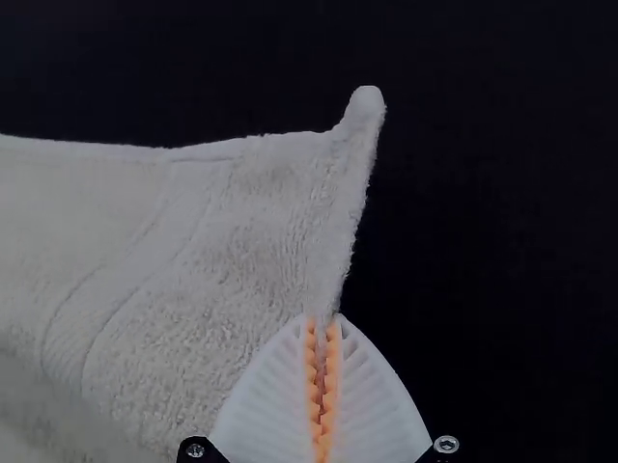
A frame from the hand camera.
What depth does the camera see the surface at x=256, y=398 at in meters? around 0.126 m
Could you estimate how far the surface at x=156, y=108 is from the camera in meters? around 0.288 m
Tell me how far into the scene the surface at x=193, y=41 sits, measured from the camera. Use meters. around 0.316 m
